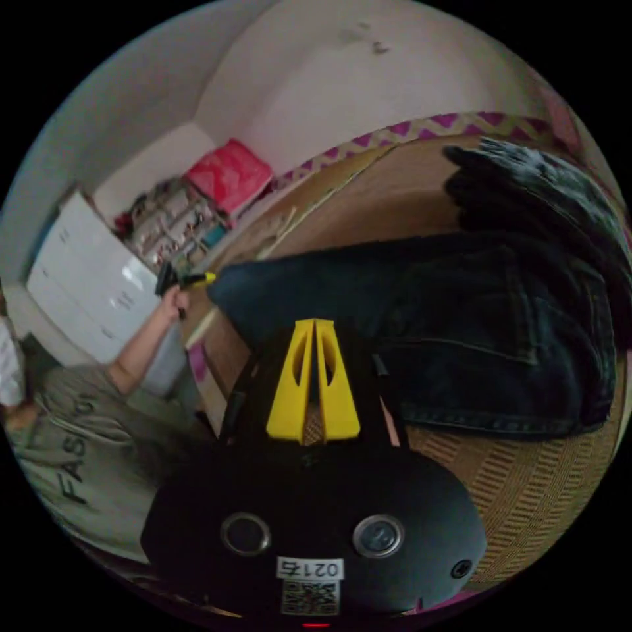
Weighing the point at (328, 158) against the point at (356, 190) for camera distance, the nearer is the point at (356, 190).
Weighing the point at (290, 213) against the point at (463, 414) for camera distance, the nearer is the point at (463, 414).
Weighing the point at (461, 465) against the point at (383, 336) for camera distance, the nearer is the point at (461, 465).
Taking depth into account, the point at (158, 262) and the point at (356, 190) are 106.4 in apart.
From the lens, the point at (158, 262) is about 76.3 in away.
